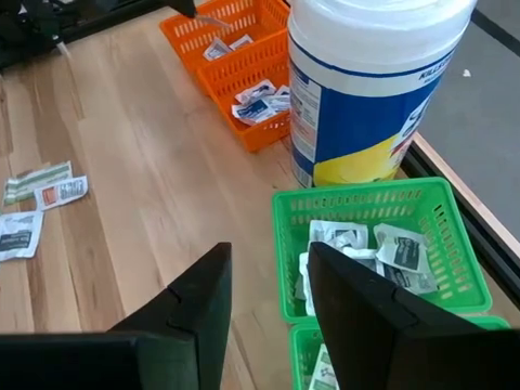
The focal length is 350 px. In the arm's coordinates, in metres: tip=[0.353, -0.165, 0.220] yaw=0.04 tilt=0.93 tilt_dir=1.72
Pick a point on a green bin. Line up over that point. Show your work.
Green bin: pixel (463, 232)
Spot straight below the gripper: (290, 342)
Error right in the picture ≈ 0.140 m
Error up in the picture ≈ 0.076 m
Picture right, in the arm's axes = (cos(yaw), sin(yaw)) = (cos(0.04), sin(0.04)) = (0.999, 0.040)
Picture up, in the arm's axes = (-sin(yaw), cos(yaw)) = (-0.040, 0.999)
Move = error right * picture right + error up * picture up = 0.140 * (0.999, 0.040) + 0.076 * (-0.040, 0.999) = (0.137, 0.082) m
New position = tip + move = (0.353, -0.165) + (0.137, 0.082) = (0.490, -0.083) m
Distance to move = sqrt(0.137^2 + 0.082^2) = 0.160 m
Lined up before moving (within 0.02 m)? 0.160 >= 0.02, so no
